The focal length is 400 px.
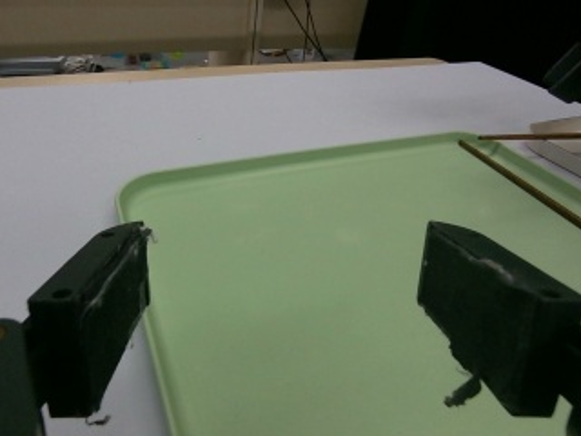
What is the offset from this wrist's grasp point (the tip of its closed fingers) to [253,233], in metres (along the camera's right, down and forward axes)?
(-0.025, 0.003, 0.160)

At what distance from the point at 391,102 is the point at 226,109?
21.4cm

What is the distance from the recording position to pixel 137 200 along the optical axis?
0.925 feet

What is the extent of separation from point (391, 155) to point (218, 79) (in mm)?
250

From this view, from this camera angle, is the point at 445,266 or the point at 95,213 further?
the point at 95,213

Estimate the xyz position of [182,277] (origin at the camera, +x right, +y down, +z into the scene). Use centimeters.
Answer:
(-6.5, 3.6, 23.3)

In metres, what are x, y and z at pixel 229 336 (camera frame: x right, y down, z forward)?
(-0.032, 0.063, 0.206)

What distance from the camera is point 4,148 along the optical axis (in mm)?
316

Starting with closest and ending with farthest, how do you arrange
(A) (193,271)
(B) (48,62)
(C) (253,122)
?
(A) (193,271)
(C) (253,122)
(B) (48,62)

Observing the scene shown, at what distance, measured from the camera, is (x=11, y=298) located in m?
0.203

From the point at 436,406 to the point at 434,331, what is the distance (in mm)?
45

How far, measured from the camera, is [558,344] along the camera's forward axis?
2.78 inches

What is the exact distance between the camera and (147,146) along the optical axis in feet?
1.150

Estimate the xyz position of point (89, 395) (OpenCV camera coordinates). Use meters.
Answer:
(-0.035, 0.031, 0.065)

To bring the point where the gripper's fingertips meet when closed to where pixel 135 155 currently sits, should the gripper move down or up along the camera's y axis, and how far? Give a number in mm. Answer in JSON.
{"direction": "up", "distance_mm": 63}

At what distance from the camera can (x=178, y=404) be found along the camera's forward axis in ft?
0.570

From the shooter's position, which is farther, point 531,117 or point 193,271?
point 531,117

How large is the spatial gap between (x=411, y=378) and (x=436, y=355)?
0.077ft

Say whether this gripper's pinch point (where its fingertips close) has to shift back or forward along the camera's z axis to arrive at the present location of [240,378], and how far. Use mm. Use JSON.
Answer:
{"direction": "forward", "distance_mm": 75}

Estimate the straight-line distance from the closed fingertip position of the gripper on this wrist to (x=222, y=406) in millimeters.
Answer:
105

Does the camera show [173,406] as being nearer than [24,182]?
Yes

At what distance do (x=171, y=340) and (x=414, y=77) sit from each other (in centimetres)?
55.1

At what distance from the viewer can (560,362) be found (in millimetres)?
71

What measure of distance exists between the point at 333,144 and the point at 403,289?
0.189m

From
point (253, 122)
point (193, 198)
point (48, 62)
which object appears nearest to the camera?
point (193, 198)

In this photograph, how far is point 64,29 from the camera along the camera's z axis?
4.390 feet

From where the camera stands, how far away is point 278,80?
0.522 m
